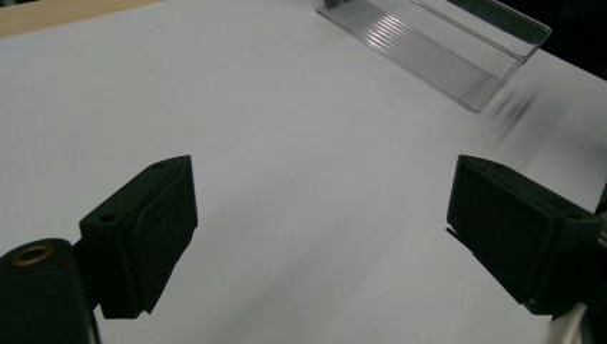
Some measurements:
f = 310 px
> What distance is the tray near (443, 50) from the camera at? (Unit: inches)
The depth is 16.3in.
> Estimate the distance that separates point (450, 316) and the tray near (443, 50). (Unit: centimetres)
Looks like 34.2cm.
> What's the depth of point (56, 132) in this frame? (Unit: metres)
It's 0.245m away.
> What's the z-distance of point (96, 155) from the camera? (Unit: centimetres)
I'd estimate 24.0cm.
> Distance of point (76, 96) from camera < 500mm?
yes
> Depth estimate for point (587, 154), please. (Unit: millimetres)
341mm, roughly.
